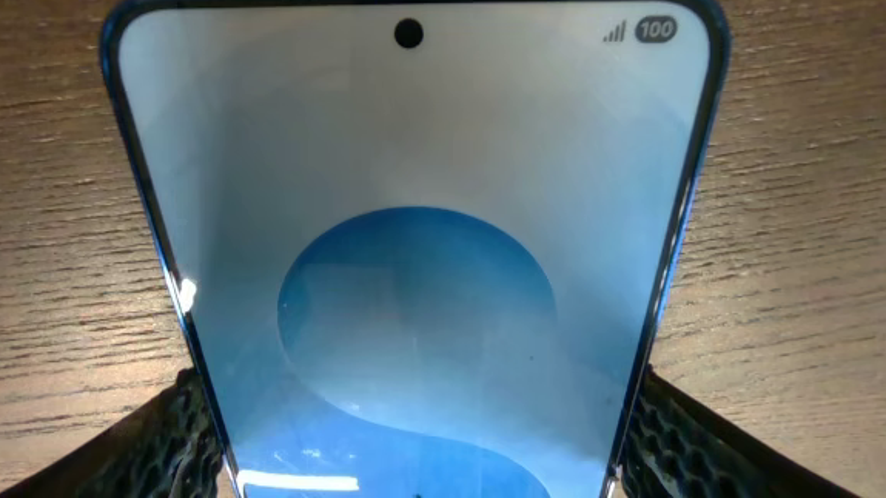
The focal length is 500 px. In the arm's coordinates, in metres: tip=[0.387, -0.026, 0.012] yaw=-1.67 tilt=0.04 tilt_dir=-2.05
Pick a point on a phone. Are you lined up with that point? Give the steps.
Phone: pixel (415, 148)
Going straight down, the gripper lands at: (419, 398)
Offset right in the image ≈ -0.001 m
Offset up in the image ≈ 0.051 m
Image right, in the arm's axes = (cos(yaw), sin(yaw)) = (cos(-1.67), sin(-1.67)) = (-0.099, -0.995)
Image up, in the arm's axes = (-sin(yaw), cos(yaw)) = (0.995, -0.099)
Move = offset right × image right + offset up × image up = -0.001 × (-0.099, -0.995) + 0.051 × (0.995, -0.099) = (0.051, -0.004) m
Goal = tip + move = (0.387, -0.026) + (0.051, -0.004) = (0.438, -0.030) m
Distance to move = √(0.051² + (-0.004)²) = 0.051 m
Lined up (within 0.02 m)? 0.051 ≥ 0.02, so no
